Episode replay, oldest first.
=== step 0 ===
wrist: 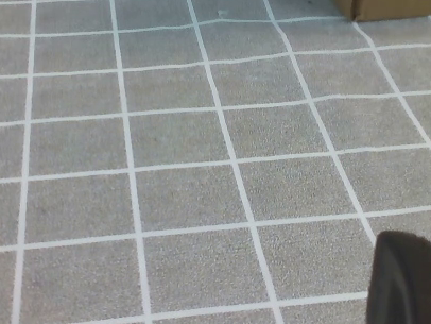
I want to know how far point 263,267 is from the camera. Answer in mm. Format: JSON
{"answer_mm": 263}

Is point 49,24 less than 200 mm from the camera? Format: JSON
{"answer": false}

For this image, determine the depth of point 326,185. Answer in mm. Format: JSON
{"answer_mm": 298}

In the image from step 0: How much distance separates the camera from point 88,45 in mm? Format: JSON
{"answer_mm": 370}

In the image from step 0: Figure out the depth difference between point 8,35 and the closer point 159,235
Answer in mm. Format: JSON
{"answer_mm": 102}

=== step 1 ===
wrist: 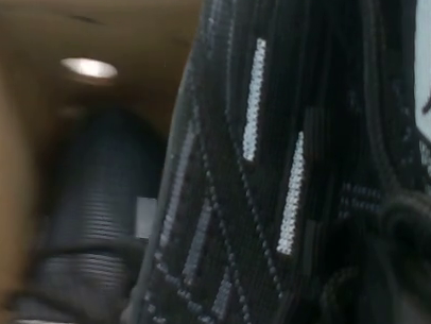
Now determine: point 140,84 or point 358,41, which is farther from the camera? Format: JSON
{"answer": "point 140,84"}

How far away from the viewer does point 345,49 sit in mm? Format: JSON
{"answer_mm": 130}

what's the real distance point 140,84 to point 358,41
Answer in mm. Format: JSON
{"answer_mm": 283}

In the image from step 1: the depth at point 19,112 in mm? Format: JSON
{"answer_mm": 380}

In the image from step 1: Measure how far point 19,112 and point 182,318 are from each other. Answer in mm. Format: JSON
{"answer_mm": 286}

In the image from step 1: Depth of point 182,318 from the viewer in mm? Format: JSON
{"answer_mm": 123}

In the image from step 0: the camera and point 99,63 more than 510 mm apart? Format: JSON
{"answer": false}

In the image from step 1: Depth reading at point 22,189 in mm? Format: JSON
{"answer_mm": 384}

